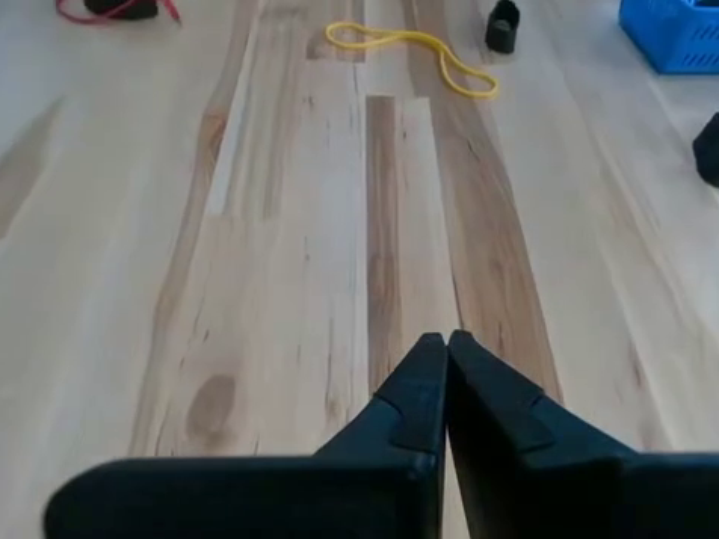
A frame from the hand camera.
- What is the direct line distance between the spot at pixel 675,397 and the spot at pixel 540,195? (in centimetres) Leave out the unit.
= 13.3
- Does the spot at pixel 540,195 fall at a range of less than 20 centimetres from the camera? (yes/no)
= No.
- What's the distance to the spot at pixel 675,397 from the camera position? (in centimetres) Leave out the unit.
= 21.5
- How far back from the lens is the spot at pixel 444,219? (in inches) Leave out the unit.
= 10.8
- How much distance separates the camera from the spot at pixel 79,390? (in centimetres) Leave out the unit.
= 21.5
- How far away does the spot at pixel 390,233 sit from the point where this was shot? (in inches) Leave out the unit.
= 10.6
